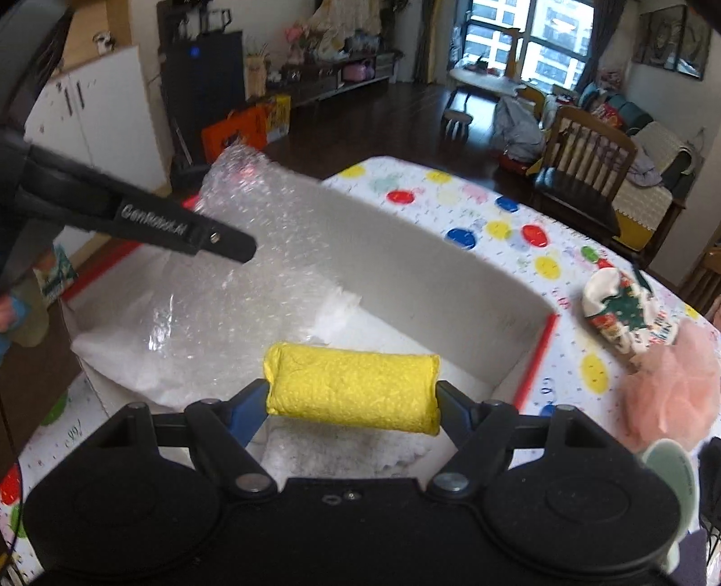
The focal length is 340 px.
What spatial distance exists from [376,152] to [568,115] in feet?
4.255

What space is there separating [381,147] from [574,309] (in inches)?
85.32

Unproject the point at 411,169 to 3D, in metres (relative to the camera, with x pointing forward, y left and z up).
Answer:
(0.495, -0.090, 0.219)

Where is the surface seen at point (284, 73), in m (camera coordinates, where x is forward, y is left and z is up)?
(2.233, 0.573, 1.936)

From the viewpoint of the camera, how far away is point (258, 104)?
75.11 inches

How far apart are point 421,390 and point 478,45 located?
16.763 feet

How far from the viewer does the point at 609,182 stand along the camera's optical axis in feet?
3.898

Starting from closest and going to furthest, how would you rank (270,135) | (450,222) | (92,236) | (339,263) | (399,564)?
(399,564) < (339,263) < (450,222) < (92,236) < (270,135)

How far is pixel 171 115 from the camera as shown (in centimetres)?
163.7

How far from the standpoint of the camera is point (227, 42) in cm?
142.3

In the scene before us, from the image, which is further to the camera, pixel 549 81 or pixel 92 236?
pixel 549 81

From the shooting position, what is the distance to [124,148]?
51.12 inches

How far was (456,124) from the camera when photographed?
8.467ft

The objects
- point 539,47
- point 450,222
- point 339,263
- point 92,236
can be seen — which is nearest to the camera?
point 339,263

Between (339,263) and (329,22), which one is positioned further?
(329,22)

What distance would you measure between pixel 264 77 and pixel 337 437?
2.498m

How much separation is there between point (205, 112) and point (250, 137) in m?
0.373

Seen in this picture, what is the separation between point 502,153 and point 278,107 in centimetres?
162.2

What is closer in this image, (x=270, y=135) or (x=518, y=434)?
(x=518, y=434)

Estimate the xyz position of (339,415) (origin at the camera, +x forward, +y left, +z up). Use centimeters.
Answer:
(12.7, 0.6, -4.2)

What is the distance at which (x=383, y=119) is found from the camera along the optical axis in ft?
8.470

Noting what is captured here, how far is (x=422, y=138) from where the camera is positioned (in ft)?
7.691

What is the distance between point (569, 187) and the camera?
3.956 ft
